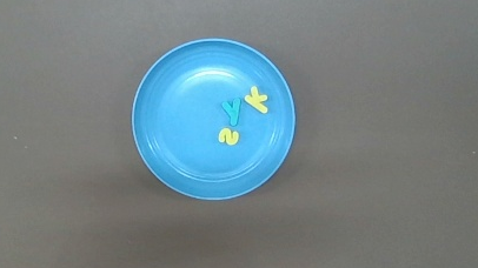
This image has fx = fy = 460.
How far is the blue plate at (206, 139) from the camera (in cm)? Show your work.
True span ≈ 19.7 cm
Edge pixels: (132, 119), (294, 119)
Span in the image = 294 − 132 = 162 px
Depth = focal length × true span / span in the image = 460 × 19.7 / 162 = 55.9 cm
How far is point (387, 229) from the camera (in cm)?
59.1
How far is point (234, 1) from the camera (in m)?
0.557
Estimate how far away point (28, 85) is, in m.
0.583
